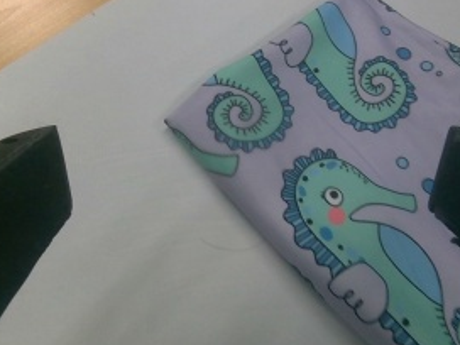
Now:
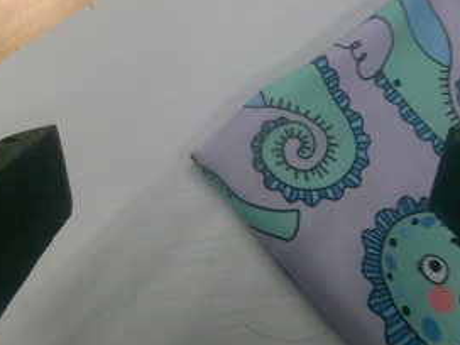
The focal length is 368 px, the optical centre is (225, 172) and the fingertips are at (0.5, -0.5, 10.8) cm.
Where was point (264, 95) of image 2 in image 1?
[217, 77]
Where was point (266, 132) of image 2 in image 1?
[217, 102]
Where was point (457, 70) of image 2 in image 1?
[360, 61]
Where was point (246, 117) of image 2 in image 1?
[203, 92]
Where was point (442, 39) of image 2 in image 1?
[350, 40]
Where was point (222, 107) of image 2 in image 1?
[189, 88]
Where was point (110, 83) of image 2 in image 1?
[105, 72]
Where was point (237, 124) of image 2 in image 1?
[197, 97]
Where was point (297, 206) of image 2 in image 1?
[237, 152]
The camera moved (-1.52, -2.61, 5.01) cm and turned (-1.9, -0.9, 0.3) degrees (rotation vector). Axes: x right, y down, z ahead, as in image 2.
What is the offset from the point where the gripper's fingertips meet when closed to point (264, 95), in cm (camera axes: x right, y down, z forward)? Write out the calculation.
In image 1: (217, 77)
Lens distortion: small
Corrected for the turn = (217, 77) rotated by (1.9, 0.9, -0.3) degrees = (222, 64)
Disparity in x = 222 − 264 = -42 px
Pixels from centre = 222 − 225 = -3 px
Depth = (focal length × move right − pixels from centre × move ahead) ÷ disparity = (368 × (-1.52) − (-3) × 5.01) ÷ (-42) = (-559.36 − (-15.03)) ÷ (-42) = -544.33 ÷ (-42) = 13.0 cm
Right of the camera = (x − centre x) × depth ÷ focal length = (264 − 225) × 13.0 ÷ 368 = 1.4 cm
Down from the camera = (y − centre y) × depth ÷ focal length = (95 − 172) × 13.0 ÷ 368 = -2.7 cm
From the fingertips = (right, down, depth) − fingertips = (1.4, -2.7, 13.0) − (0.5, -0.5, 10.8) = (0.9, -2.2, 2.2) cm
Between the fingers? no
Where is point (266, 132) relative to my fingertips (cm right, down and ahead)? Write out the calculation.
In image 1: (217, 102)
Lens distortion: small
Corrected for the turn = (217, 102) rotated by (1.9, 0.9, -0.3) degrees = (222, 89)
Disparity in x = 222 − 266 = -44 px
Pixels from centre = 222 − 225 = -3 px
Depth = (focal length × move right − pixels from centre × move ahead) ÷ disparity = (368 × (-1.52) − (-3) × 5.01) ÷ (-44) = (-559.36 − (-15.03)) ÷ (-44) = -544.33 ÷ (-44) = 12.4 cm
Right of the camera = (x − centre x) × depth ÷ focal length = (266 − 225) × 12.4 ÷ 368 = 1.4 cm
Down from the camera = (y − centre y) × depth ÷ focal length = (132 − 172) × 12.4 ÷ 368 = -1.3 cm
From the fingertips = (right, down, depth) − fingertips = (1.4, -1.3, 12.4) − (0.5, -0.5, 10.8) = (0.9, -0.8, 1.6) cm
Between the fingers? no
